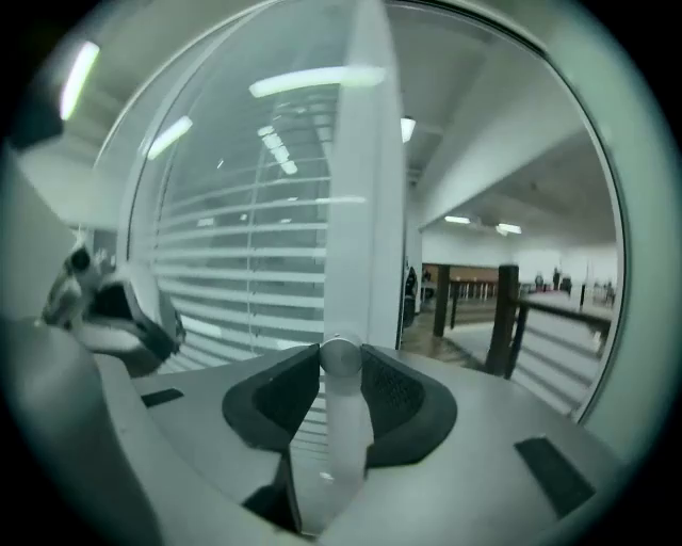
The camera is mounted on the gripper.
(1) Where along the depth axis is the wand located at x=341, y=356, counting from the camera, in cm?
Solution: 10.4 cm
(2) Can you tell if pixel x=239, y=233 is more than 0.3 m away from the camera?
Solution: no
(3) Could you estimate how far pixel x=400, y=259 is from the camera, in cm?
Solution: 12.0 cm
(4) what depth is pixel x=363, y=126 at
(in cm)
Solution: 11.0 cm
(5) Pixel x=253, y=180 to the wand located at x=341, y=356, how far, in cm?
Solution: 18.6 cm
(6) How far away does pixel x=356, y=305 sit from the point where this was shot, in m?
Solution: 0.123 m
